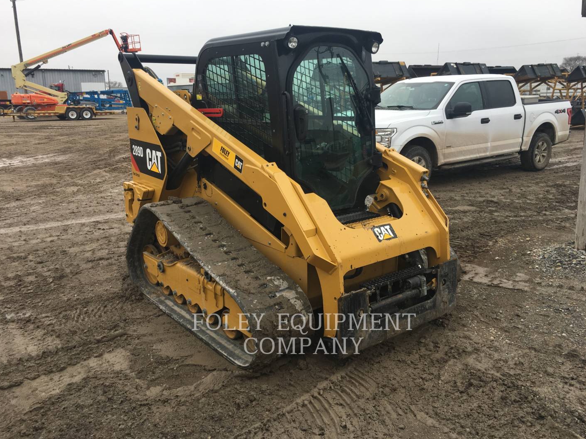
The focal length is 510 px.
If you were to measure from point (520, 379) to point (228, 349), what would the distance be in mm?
1966

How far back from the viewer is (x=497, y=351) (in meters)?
3.70

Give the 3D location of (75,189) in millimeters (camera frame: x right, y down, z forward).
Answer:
(-4252, -583, 9947)

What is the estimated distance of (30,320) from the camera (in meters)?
4.36

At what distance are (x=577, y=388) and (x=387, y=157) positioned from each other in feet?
7.10

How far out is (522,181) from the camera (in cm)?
977

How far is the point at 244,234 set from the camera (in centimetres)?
399

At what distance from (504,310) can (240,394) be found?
2466 millimetres

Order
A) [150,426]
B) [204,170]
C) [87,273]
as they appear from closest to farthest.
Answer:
[150,426] < [204,170] < [87,273]

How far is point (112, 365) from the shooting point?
3596 millimetres

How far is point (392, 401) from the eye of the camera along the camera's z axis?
10.3 ft

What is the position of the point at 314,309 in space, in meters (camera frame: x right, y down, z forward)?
(0.16, 0.66, 3.73)

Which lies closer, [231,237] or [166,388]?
[166,388]

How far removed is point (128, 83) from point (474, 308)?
3785 mm

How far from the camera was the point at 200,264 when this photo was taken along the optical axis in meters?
3.68

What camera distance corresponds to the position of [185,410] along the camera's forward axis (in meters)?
3.07

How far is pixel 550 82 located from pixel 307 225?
21900mm

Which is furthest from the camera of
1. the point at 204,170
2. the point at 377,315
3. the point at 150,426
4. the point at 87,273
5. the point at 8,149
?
the point at 8,149

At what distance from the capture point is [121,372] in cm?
350

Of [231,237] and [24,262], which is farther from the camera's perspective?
[24,262]

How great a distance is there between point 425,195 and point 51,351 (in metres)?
3.13

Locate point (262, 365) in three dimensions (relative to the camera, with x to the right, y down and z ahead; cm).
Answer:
(-20, 97, 339)

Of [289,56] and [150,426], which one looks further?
[289,56]
